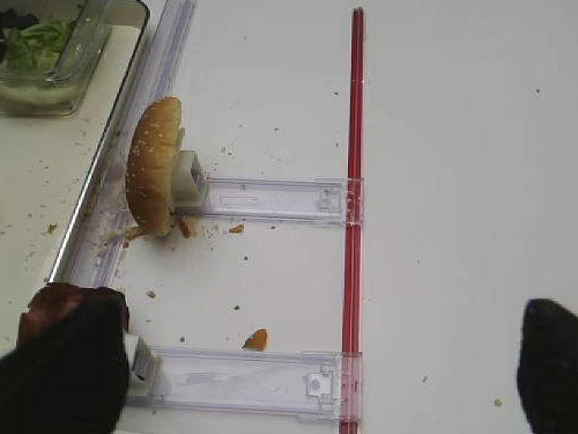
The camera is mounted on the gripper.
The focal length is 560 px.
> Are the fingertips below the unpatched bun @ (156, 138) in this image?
Yes.
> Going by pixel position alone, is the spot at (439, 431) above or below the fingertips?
In the shot, the spot at (439, 431) is below the fingertips.
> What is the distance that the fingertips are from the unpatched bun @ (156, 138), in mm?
The fingertips are 253 mm from the unpatched bun @ (156, 138).
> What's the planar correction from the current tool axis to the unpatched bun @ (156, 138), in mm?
The in-plane displacement from the gripper axis to the unpatched bun @ (156, 138) amounts to 99 mm left and 26 mm down.
